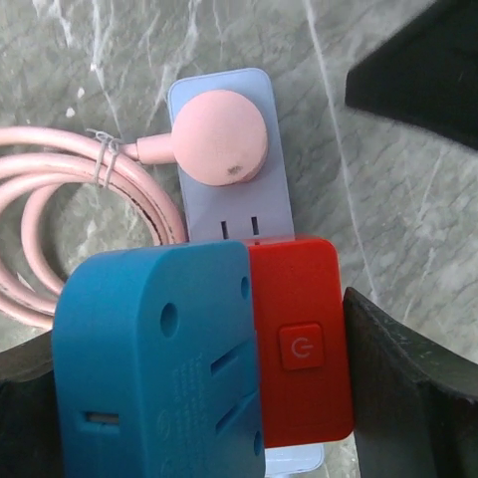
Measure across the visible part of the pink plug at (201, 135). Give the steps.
Real size ~ 3.3 cm
Edge pixels: (188, 174), (216, 91)
Apparent size = sqrt((216 - 188)**2 + (174 - 91)**2) = 88 px
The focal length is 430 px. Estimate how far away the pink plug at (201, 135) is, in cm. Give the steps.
Distance from the camera = focal length * real size / apparent size = 430 * 3.3 / 88 = 16.1 cm
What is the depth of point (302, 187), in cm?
22.3
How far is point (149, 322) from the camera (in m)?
0.069
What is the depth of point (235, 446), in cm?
9.8
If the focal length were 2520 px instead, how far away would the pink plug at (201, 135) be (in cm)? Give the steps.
Distance from the camera = focal length * real size / apparent size = 2520 * 3.3 / 88 = 94.5 cm
